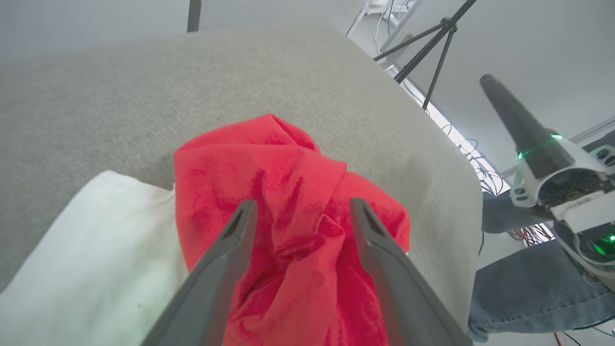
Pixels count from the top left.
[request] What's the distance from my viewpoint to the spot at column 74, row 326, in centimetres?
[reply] about 11.5 cm
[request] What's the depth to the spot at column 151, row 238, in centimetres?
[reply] about 15.1 cm
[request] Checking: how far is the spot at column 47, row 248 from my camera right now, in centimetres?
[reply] about 12.6 cm
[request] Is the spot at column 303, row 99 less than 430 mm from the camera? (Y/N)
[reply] Y
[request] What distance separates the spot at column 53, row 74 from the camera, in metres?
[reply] about 0.184 m
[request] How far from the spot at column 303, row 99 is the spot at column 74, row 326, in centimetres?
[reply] about 28.4 cm
